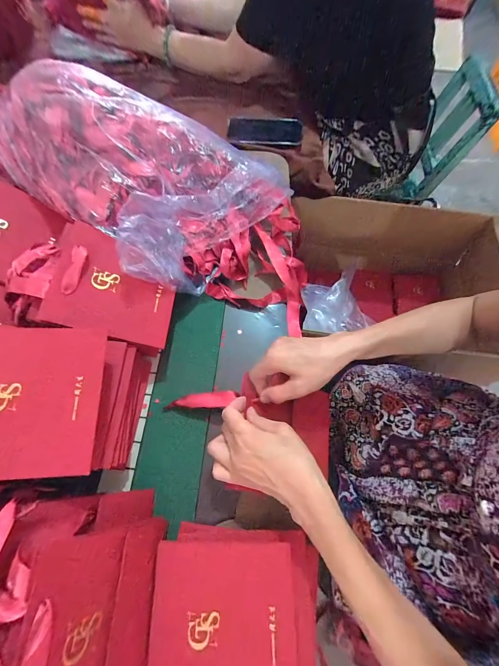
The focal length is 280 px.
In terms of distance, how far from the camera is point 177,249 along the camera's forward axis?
39.1 cm

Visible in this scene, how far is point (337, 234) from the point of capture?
0.76m

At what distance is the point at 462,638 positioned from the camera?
29.0 cm

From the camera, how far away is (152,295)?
0.38 meters

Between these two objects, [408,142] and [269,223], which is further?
[408,142]

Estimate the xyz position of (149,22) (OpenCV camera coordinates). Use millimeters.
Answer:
(-243, -752, 672)

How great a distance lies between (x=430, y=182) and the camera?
814 millimetres

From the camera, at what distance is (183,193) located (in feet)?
1.21

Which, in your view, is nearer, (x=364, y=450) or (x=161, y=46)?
(x=364, y=450)

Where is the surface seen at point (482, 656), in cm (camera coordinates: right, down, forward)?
(23.7, 32.8, 28.2)

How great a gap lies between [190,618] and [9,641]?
14.5 centimetres

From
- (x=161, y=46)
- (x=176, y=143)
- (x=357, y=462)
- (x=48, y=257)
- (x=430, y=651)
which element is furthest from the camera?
(x=161, y=46)

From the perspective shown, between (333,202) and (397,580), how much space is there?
692mm

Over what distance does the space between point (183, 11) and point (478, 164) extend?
1346mm

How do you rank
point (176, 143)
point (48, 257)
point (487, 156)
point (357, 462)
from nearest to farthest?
point (48, 257) → point (176, 143) → point (357, 462) → point (487, 156)

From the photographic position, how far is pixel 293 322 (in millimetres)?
435

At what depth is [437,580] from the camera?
30.6 centimetres

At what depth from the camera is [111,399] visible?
324 mm

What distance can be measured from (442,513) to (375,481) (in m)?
0.09

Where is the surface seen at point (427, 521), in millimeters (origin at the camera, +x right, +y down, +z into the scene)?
(215, 228, 335)

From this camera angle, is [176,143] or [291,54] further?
[291,54]

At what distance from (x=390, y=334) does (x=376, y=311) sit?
0.52m

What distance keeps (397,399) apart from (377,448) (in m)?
0.08
